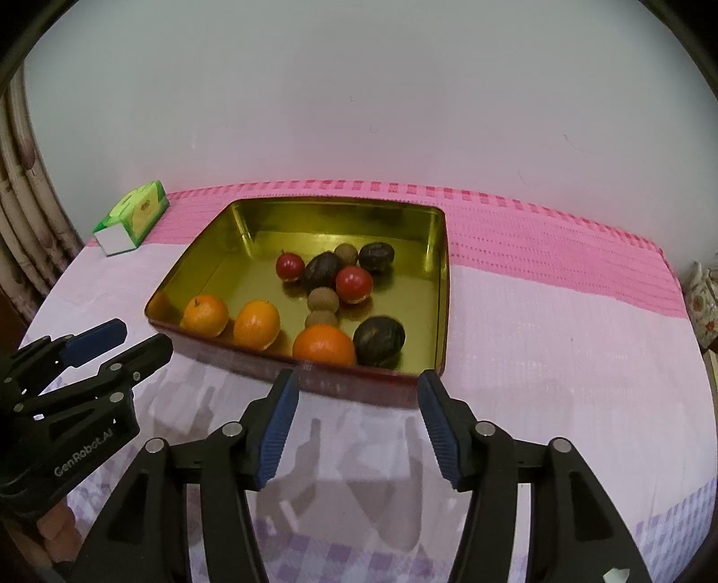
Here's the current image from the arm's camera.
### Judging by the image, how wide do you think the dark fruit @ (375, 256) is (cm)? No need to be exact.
3

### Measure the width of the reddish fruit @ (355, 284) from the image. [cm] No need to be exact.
3

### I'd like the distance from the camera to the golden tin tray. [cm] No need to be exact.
29

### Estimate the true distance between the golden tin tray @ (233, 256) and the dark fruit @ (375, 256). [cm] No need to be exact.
17

